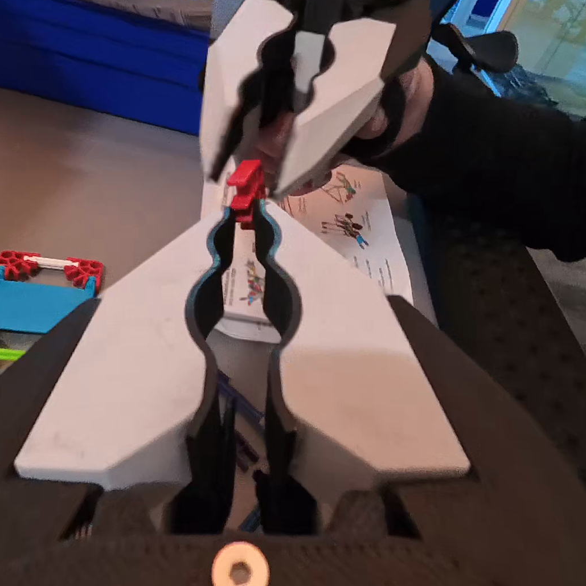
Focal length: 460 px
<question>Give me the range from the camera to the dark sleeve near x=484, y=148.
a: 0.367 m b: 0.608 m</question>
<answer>a</answer>
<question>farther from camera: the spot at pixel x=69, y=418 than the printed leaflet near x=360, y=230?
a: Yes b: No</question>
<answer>b</answer>
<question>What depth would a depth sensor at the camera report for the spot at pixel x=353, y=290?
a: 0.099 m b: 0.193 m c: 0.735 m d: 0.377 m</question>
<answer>a</answer>
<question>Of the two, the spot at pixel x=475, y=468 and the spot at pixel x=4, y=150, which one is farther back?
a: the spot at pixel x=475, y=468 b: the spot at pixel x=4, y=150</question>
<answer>b</answer>
